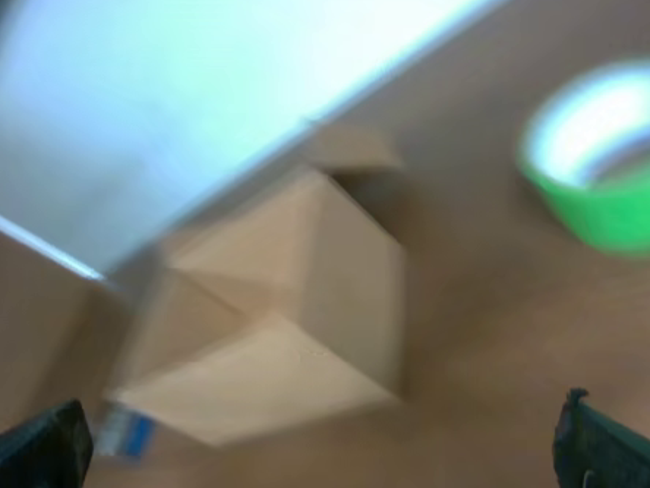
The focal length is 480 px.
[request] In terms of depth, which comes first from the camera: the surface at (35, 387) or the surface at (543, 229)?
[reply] the surface at (543, 229)
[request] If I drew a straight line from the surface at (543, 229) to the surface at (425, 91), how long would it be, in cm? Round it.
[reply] 26 cm
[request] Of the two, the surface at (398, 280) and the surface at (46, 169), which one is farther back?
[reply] the surface at (46, 169)
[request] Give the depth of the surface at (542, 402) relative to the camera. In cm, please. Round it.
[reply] 24 cm
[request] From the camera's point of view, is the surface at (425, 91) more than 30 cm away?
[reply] yep
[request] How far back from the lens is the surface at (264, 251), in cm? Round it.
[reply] 42 cm
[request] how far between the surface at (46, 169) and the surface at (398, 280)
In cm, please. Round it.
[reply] 76 cm
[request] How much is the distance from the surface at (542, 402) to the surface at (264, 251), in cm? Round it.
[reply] 25 cm
